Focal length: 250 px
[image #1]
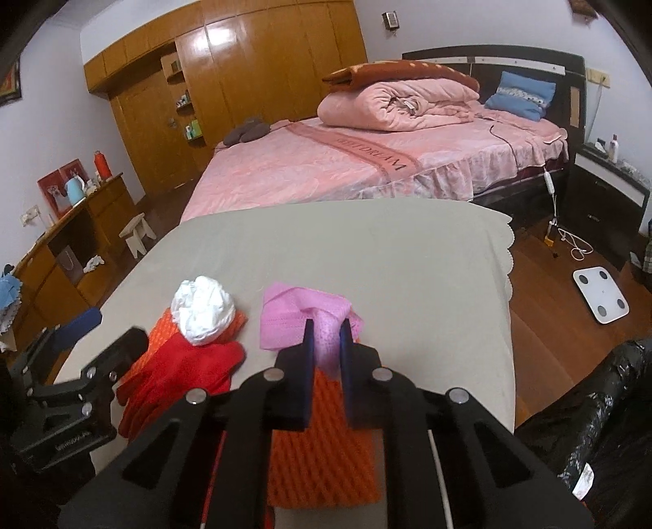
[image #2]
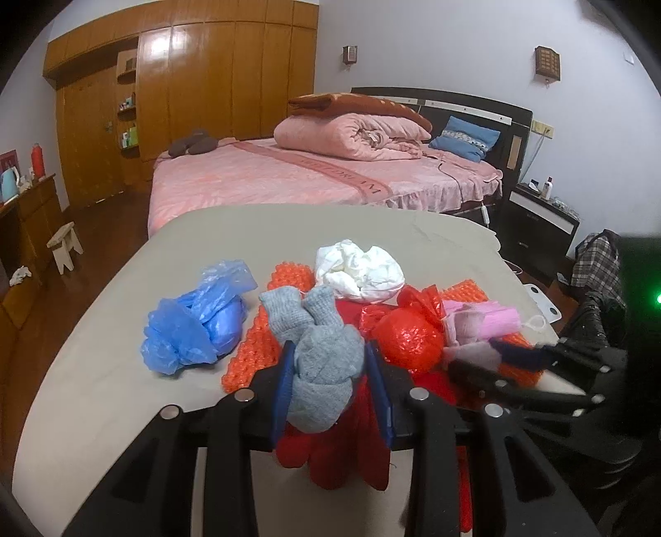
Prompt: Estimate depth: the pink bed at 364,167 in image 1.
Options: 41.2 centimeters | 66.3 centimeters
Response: 66.3 centimeters

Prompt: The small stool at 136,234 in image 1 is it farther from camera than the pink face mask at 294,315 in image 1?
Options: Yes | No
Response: Yes

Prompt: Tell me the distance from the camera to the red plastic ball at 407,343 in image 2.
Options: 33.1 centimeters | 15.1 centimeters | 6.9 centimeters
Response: 15.1 centimeters

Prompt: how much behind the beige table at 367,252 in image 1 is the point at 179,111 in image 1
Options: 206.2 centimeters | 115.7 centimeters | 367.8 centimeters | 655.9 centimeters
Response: 206.2 centimeters

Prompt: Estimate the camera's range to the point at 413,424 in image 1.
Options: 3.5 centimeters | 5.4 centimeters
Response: 5.4 centimeters

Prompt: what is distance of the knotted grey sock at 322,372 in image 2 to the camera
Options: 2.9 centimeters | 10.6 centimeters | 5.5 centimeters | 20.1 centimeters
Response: 10.6 centimeters

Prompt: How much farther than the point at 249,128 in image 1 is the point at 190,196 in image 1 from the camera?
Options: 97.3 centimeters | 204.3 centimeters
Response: 97.3 centimeters

